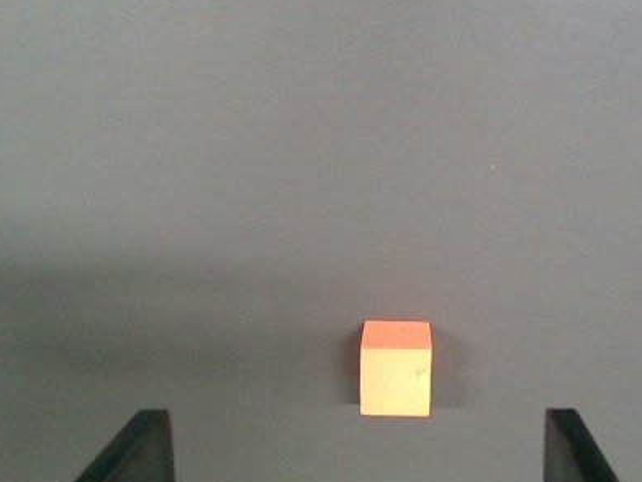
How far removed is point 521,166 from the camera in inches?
21.28

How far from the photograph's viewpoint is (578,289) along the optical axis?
561 mm

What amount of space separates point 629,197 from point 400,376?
0.838 ft

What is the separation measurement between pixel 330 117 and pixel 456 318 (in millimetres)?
218

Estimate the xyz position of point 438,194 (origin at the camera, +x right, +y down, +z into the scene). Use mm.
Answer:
(105, -42, 557)

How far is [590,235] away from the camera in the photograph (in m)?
0.547

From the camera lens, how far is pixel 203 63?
0.556 meters

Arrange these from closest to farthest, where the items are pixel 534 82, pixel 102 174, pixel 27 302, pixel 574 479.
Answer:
pixel 574 479, pixel 534 82, pixel 102 174, pixel 27 302

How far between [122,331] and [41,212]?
0.438 ft

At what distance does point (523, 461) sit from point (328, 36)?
441mm

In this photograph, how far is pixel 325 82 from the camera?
0.545 metres

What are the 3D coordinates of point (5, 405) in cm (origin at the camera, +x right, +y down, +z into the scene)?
(-30.9, 16.2, 66.8)

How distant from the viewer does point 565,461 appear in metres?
0.127

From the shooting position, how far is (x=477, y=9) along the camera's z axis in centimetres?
51.2

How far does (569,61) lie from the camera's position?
513mm

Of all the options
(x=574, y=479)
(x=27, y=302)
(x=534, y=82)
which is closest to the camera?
(x=574, y=479)

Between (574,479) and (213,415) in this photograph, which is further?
(213,415)

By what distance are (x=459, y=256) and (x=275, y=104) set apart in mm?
212

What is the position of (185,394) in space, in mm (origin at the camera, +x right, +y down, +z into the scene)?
(-129, 148, 639)

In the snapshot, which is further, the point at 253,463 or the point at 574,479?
the point at 253,463

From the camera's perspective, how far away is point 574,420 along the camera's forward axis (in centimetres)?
13.8

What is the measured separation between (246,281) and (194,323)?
6.8 cm

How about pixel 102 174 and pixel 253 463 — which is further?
pixel 253 463
